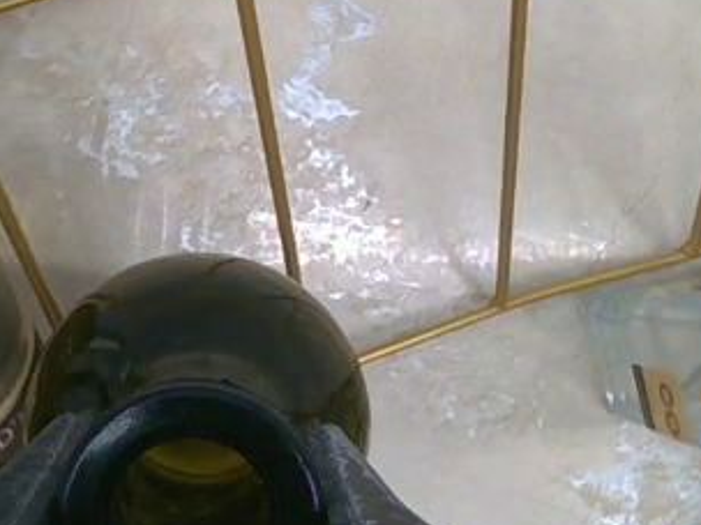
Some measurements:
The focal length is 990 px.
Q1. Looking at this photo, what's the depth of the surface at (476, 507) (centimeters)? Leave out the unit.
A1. 43.5

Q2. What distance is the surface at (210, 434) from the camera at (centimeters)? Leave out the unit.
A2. 12.7

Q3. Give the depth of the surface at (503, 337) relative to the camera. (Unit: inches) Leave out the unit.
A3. 17.2

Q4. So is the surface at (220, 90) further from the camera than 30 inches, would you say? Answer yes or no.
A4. No.

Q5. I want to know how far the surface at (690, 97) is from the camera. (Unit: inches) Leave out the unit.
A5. 17.8

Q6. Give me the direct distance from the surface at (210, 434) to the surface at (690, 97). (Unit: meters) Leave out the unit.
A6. 0.378

